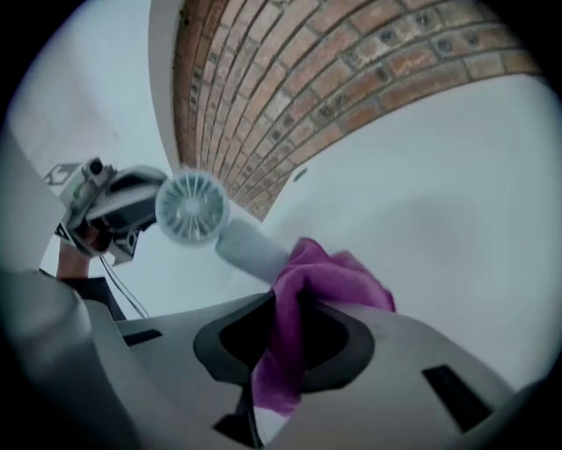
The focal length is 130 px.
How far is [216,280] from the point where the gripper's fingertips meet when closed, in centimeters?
105.8

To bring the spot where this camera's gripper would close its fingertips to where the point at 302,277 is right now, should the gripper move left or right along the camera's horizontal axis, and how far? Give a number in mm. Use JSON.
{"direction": "right", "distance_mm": 21}

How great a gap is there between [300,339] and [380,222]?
0.146 metres

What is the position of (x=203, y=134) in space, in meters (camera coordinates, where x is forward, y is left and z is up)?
(0.574, 0.447, 0.508)

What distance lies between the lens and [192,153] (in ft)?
2.518

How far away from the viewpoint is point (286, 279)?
0.101 meters

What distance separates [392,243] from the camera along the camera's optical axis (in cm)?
11.2

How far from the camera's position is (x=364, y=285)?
0.093 m

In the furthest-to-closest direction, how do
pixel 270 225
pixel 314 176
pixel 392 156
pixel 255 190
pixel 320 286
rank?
pixel 255 190
pixel 270 225
pixel 314 176
pixel 392 156
pixel 320 286

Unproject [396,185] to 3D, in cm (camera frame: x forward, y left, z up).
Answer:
(13.7, -14.5, 5.4)

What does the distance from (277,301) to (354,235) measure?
0.122 meters

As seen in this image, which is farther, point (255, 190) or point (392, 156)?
point (255, 190)

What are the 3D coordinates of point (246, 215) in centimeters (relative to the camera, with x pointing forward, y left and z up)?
(124.1, 36.7, 10.8)

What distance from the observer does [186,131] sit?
0.585m

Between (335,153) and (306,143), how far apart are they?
0.147 m

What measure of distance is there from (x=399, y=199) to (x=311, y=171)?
29.3cm

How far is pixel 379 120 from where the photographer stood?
235 mm

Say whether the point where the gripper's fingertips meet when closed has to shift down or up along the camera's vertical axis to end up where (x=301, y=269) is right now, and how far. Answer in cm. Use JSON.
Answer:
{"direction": "up", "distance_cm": 1.9}

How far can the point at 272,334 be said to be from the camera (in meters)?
0.095

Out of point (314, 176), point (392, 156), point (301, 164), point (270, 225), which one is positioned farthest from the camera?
point (301, 164)

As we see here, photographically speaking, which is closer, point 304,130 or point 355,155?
point 355,155

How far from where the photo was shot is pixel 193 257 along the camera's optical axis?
909mm

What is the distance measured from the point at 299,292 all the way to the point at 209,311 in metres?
0.064

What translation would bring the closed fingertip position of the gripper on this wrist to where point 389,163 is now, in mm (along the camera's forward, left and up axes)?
(54, -169, 150)

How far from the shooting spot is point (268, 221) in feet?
1.361

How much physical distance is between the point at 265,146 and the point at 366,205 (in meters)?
0.501

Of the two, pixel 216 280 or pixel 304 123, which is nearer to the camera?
pixel 304 123
